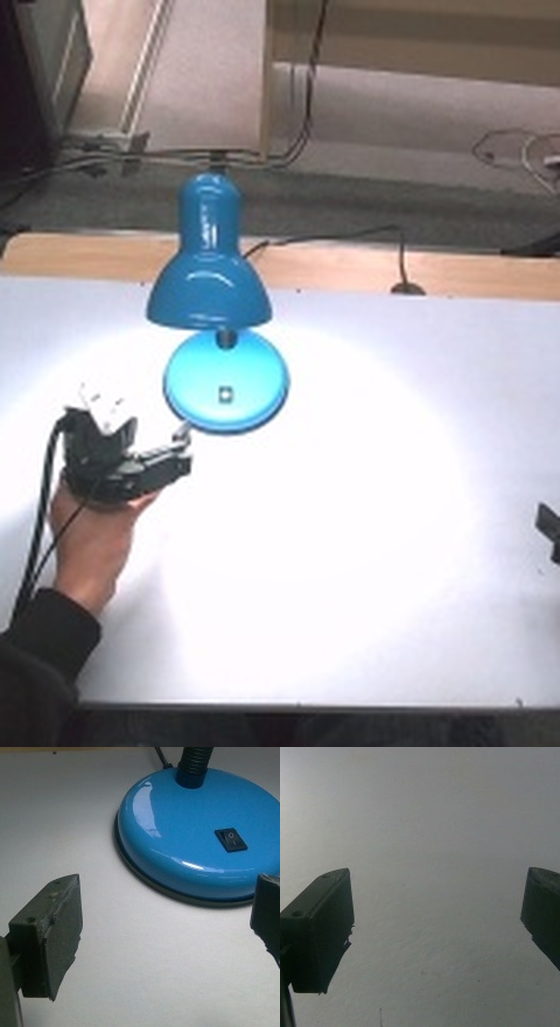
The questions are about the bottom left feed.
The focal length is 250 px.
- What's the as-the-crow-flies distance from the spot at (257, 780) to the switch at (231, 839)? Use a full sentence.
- As the crow flies, the spot at (257, 780) to the switch at (231, 839) is 145 mm.
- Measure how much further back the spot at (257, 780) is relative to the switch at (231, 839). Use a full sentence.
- The spot at (257, 780) is farther from the camera than the switch at (231, 839) by 99 mm.
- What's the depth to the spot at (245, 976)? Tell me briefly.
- The spot at (245, 976) sits 141 mm from the camera.
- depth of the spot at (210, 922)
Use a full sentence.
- The photo places the spot at (210, 922) at a depth of 161 mm.
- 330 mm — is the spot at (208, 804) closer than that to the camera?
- yes
